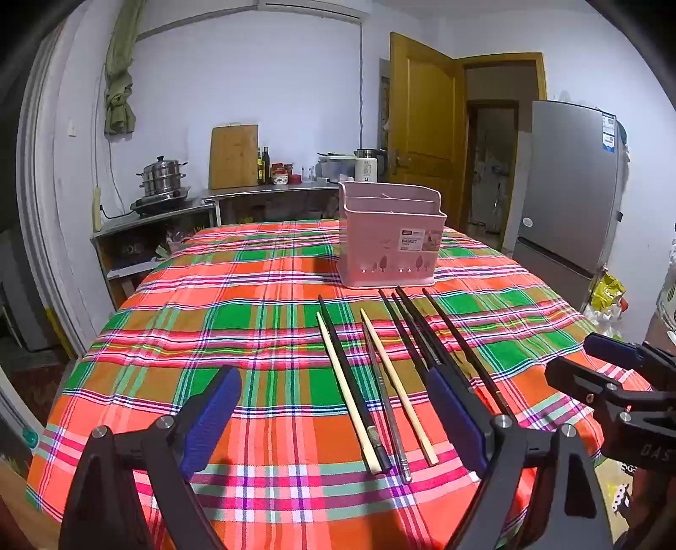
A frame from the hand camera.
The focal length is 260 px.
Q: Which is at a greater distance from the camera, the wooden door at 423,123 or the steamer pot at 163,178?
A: The wooden door.
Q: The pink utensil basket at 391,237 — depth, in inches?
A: 13.4 inches.
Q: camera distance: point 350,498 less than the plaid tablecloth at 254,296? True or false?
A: True.
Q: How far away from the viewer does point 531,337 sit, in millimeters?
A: 264 millimeters.
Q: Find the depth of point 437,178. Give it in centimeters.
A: 182.8 centimeters.
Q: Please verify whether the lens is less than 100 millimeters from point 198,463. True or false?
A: True.
